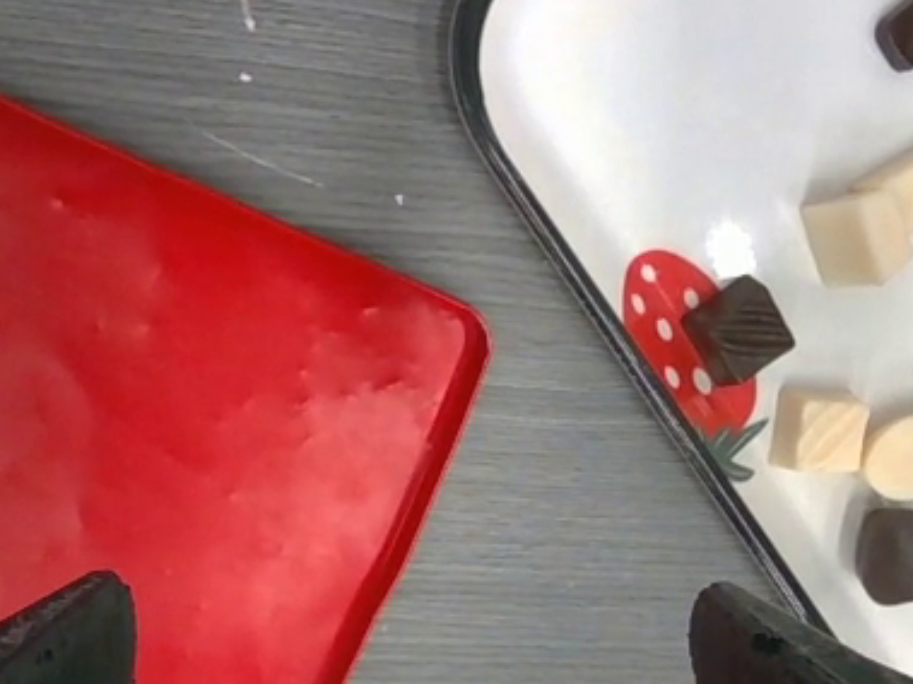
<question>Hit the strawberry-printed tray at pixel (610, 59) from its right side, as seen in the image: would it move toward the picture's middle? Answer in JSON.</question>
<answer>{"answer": "yes"}</answer>
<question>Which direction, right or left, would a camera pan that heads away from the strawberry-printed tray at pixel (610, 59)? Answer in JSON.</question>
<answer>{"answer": "left"}</answer>
